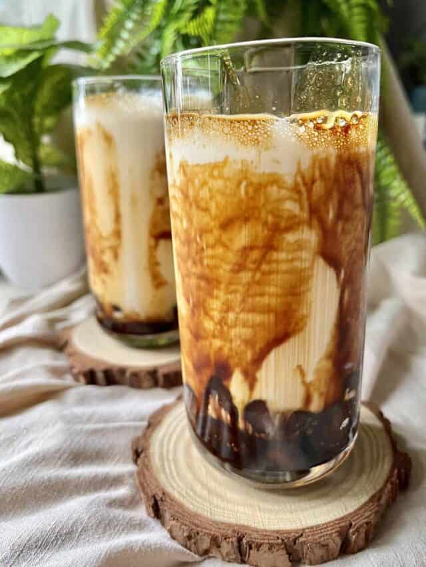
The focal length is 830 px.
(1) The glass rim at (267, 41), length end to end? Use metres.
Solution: Approximately 0.07 m
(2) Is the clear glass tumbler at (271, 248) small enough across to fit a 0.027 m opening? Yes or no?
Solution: No
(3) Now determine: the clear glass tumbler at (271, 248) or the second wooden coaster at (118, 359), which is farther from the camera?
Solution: The second wooden coaster
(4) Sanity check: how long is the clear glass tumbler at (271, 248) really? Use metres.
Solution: Approximately 0.15 m
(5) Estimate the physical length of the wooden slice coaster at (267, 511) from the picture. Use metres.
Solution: Approximately 0.09 m
